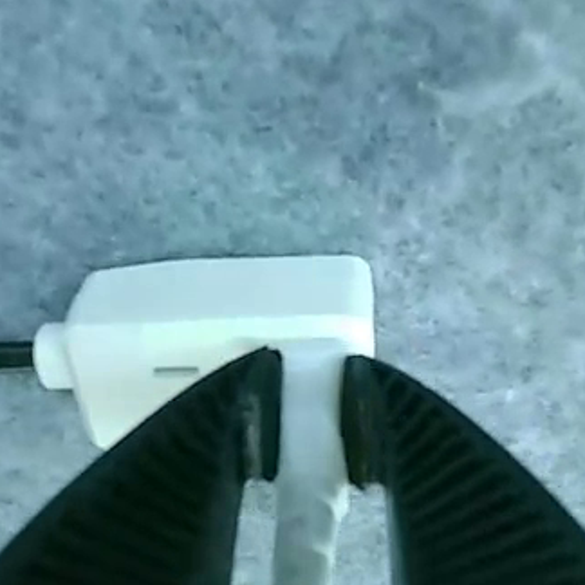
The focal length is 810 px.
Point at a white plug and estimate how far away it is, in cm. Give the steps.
Pixel: (147, 327)
Edges: (42, 380), (367, 267)
Size in pixels = √((367 - 42)² + (380 - 267)²) = 344 px
Physical size ≈ 5.6 cm
Distance = focal length × physical size / size in pixels = 810 × 5.6 / 344 = 13.2 cm
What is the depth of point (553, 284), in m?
0.132
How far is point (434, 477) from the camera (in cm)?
9.8
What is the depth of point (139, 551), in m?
0.085
